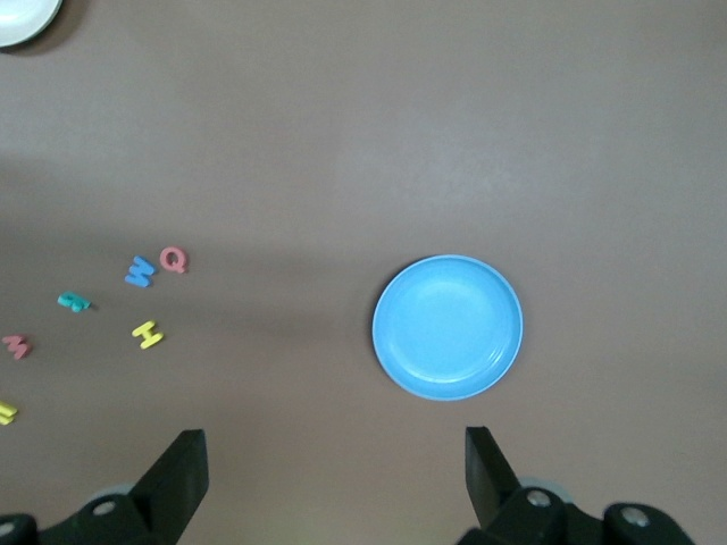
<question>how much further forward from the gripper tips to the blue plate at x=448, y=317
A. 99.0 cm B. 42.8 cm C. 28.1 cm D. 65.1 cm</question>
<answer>B</answer>
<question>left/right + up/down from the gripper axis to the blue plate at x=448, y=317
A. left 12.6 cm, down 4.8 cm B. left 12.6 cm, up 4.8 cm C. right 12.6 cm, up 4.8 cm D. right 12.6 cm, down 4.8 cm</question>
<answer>D</answer>
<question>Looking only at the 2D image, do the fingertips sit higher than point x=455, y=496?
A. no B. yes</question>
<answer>B</answer>
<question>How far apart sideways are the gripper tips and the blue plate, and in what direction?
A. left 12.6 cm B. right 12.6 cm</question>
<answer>B</answer>
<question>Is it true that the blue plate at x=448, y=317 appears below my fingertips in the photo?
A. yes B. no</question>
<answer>B</answer>
